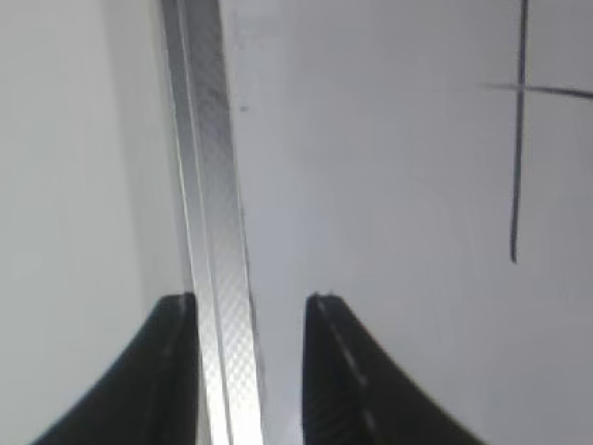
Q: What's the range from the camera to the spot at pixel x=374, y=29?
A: 0.201 m
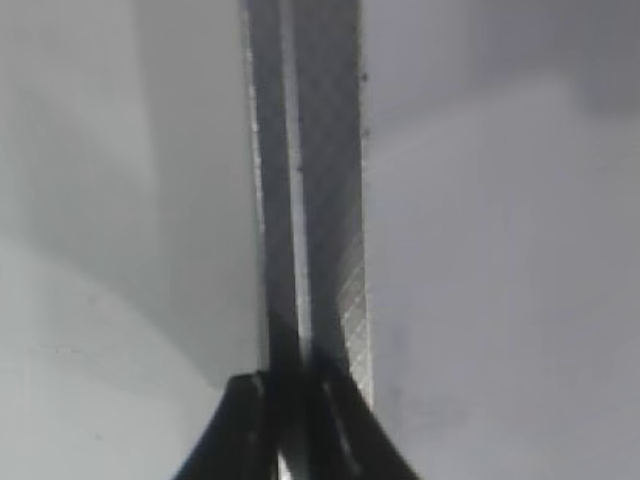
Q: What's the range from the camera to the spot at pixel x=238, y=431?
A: 0.096 m
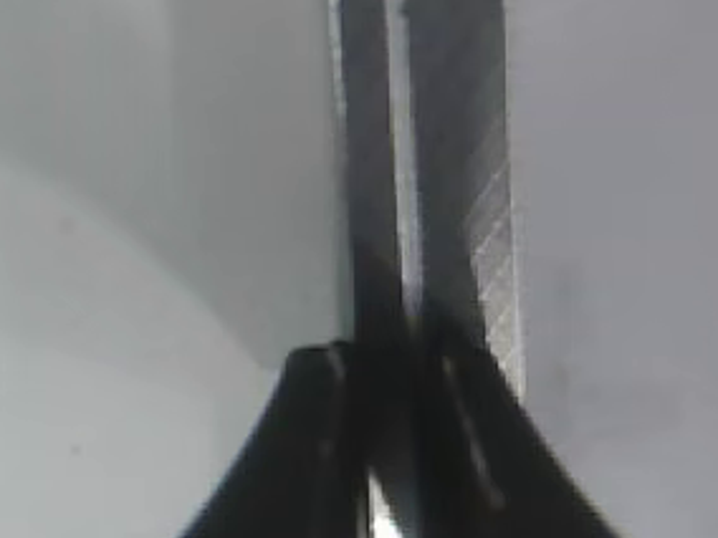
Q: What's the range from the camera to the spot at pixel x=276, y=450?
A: 0.097 m
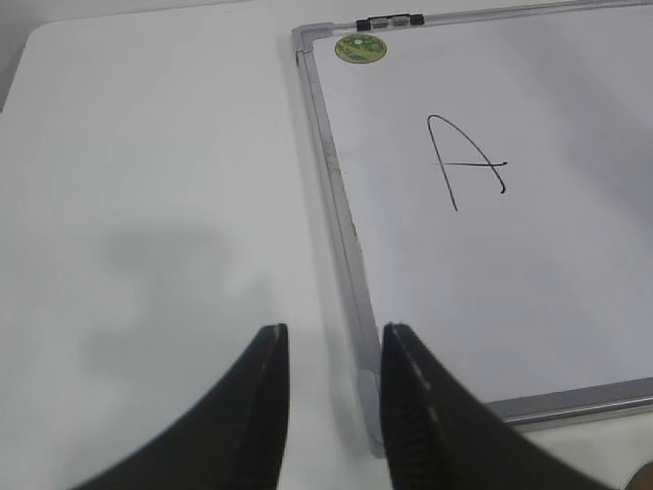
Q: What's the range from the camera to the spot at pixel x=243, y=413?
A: 0.079 m
